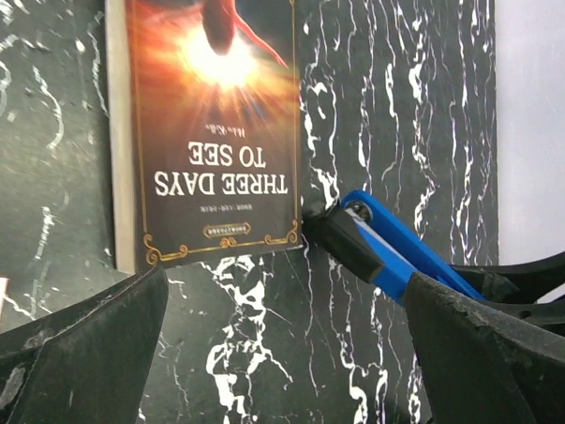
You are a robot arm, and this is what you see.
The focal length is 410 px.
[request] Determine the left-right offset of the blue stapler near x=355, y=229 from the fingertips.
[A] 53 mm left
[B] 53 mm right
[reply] B
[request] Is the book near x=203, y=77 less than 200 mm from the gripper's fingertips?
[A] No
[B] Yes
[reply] B
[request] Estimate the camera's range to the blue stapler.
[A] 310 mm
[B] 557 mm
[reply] A
